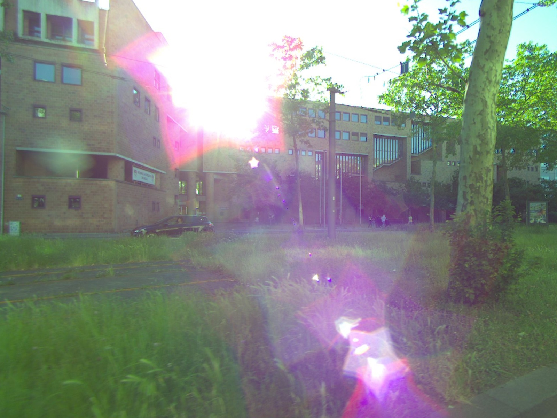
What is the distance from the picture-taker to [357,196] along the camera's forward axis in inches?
2167

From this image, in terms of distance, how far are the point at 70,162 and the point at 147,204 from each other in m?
8.45

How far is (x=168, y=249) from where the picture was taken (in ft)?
39.4

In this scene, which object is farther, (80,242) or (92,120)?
(92,120)

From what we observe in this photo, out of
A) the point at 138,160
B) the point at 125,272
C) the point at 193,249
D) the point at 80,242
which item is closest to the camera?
the point at 125,272

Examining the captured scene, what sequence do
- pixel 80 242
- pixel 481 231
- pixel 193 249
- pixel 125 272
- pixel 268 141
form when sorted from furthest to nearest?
pixel 268 141 > pixel 80 242 > pixel 193 249 > pixel 125 272 > pixel 481 231

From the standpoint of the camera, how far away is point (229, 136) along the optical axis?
55907 mm

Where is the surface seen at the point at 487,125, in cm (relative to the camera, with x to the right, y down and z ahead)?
(287, -110, 461)

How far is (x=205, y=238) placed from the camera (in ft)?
46.0

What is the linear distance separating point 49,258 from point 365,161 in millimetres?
58963

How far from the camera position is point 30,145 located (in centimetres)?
2663

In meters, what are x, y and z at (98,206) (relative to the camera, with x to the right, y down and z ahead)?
(-14.36, -0.16, 27.88)

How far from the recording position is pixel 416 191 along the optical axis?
4953cm

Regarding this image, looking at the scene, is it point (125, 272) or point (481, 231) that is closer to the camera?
point (481, 231)

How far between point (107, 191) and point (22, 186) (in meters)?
5.70

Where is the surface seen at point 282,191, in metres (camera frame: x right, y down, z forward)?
(0.59, -2.61, 52.13)

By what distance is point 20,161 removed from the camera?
27.4 meters

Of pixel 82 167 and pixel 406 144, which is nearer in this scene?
pixel 82 167

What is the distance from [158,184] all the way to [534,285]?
41515 millimetres

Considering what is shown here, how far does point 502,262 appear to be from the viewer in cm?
416

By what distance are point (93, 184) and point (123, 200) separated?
2878 millimetres

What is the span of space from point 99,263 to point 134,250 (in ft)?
4.87

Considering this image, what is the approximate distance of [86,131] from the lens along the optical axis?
2770 centimetres
